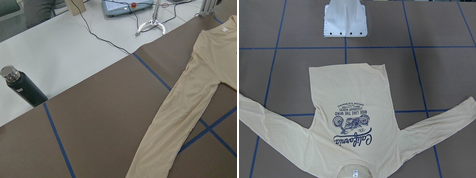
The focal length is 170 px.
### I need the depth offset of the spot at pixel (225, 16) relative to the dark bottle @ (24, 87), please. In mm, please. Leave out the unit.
129

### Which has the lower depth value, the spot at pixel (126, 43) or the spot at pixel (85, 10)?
spot at pixel (126, 43)

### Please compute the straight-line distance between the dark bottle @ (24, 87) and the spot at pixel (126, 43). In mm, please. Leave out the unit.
533

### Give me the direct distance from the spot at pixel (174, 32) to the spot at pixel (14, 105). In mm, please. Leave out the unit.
781

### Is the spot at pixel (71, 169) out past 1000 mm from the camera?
Nope.

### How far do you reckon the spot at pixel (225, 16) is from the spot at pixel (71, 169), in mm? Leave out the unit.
864

